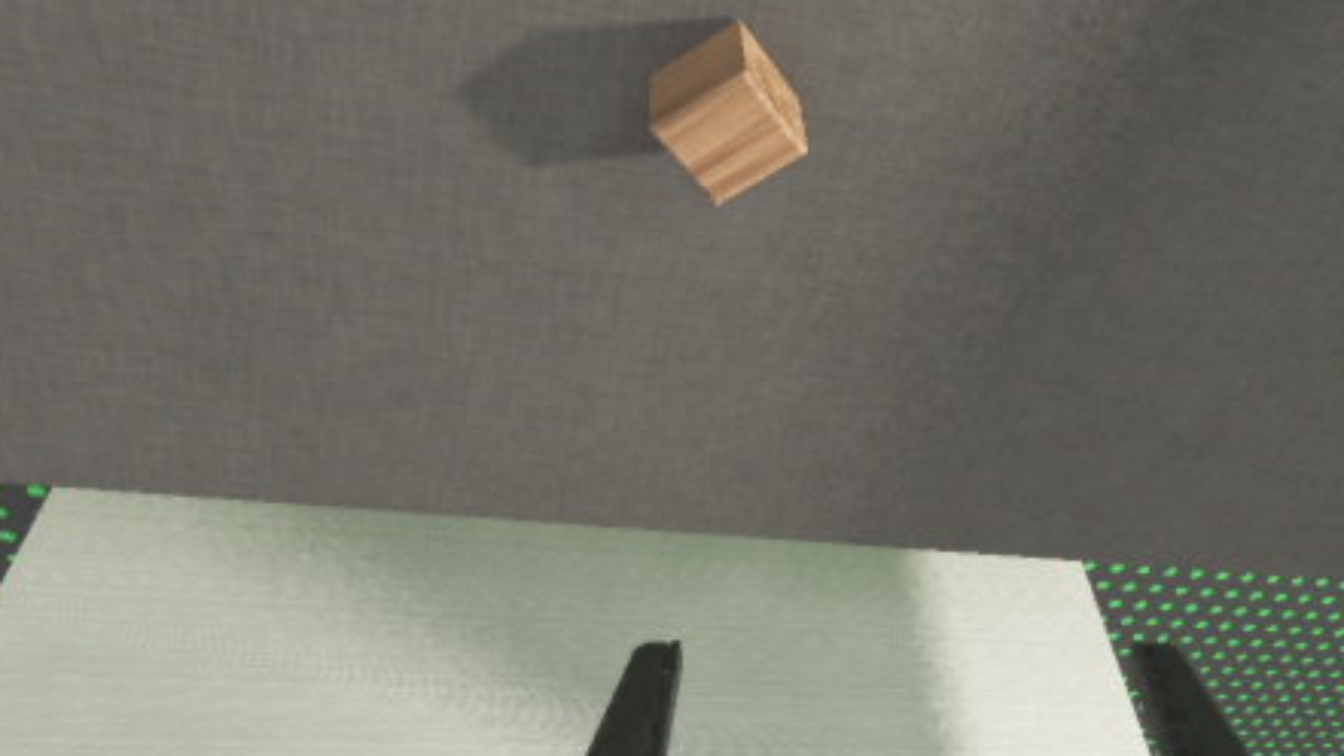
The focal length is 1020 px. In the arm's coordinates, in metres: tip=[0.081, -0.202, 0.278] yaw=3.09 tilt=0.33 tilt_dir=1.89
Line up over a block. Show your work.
Block: pixel (726, 114)
Going straight down, the gripper lands at: (783, 29)
Offset right in the image ~ -0.019 m
Offset up in the image ~ -0.006 m
Image right, in the arm's axes = (cos(yaw), sin(yaw)) = (cos(3.09), sin(3.09)) = (-0.999, 0.052)
Image up, in the arm's axes = (-sin(yaw), cos(yaw)) = (-0.052, -0.999)
Move = offset right * image right + offset up * image up = -0.019 * (-0.999, 0.052) + (-0.006) * (-0.052, -0.999) = (0.019, 0.005) m
Goal = tip + move = (0.081, -0.202) + (0.019, 0.005) = (0.100, -0.197) m
Distance to move = sqrt(0.019**2 + 0.005**2) = 0.01965 m
Lined up before moving (within 0.02 m)? 0.01965 < 0.02, so yes
